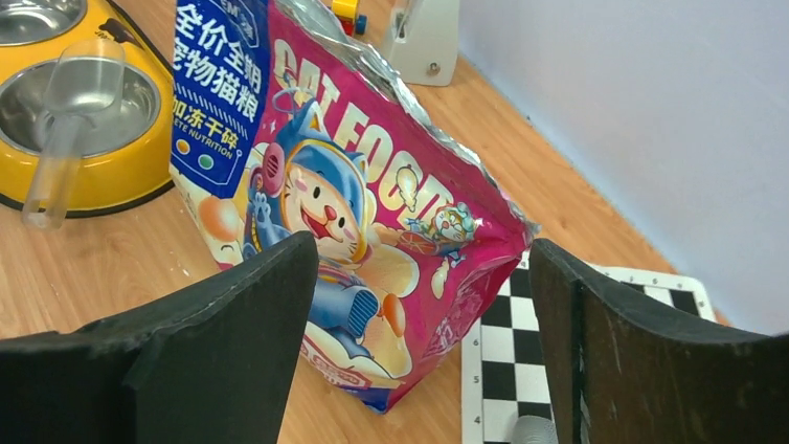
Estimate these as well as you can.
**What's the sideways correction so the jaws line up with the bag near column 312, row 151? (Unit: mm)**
Probably 68 millimeters to the left.

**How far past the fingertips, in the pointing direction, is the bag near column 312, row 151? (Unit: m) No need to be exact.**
I'd say 0.10 meters.

